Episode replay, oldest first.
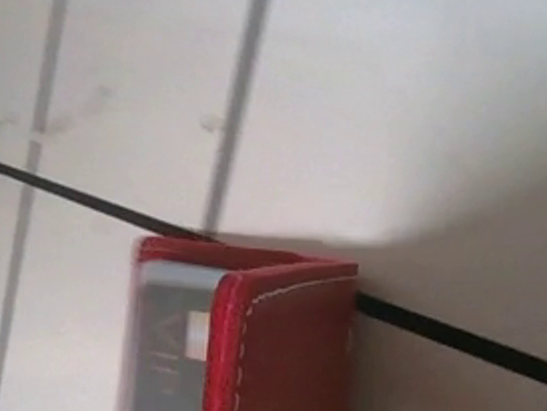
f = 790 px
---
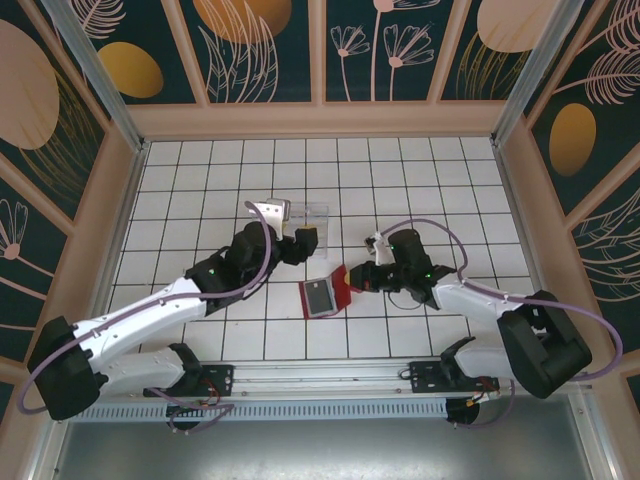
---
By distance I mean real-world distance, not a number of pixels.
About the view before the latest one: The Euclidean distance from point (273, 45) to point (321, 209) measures forty-four millimetres.
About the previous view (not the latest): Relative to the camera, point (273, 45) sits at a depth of one hundred ninety-six millimetres.
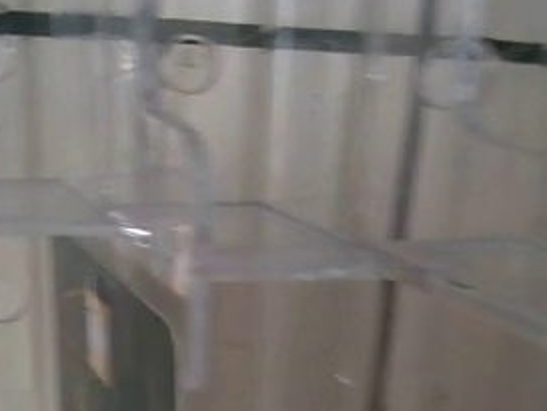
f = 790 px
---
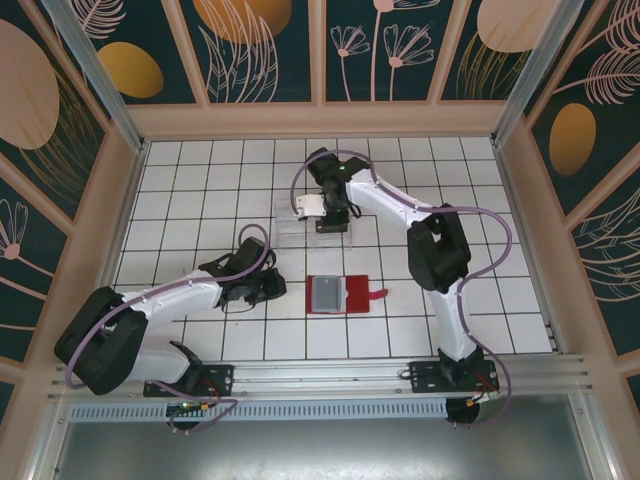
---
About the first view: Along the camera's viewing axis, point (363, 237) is one hundred seventy millimetres out.
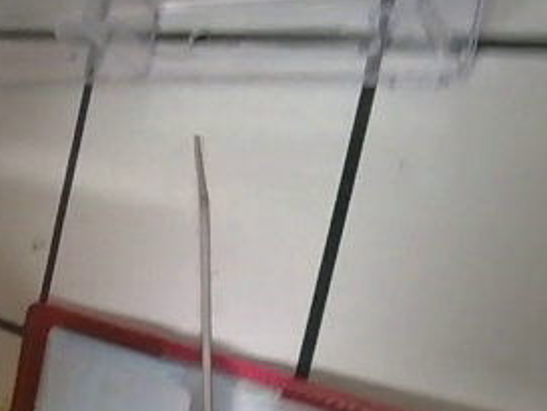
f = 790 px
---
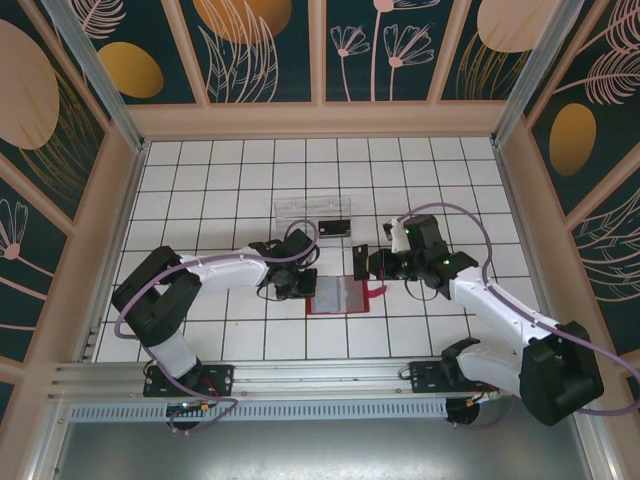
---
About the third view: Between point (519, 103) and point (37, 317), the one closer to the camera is point (37, 317).
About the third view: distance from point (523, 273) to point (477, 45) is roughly fifty millimetres
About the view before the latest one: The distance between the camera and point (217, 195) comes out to two hundred twenty-six millimetres.
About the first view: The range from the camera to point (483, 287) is one hundred forty-nine millimetres.
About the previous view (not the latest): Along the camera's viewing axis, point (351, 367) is one hundred ninety-five millimetres out.
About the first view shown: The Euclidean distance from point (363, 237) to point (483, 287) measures thirty millimetres.
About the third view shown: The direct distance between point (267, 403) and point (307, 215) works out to forty-one millimetres.
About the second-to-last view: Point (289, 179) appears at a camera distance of two hundred fifteen millimetres.
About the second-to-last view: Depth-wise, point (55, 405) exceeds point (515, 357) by forty-nine millimetres.
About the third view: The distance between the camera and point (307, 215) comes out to one hundred fifty-eight millimetres.
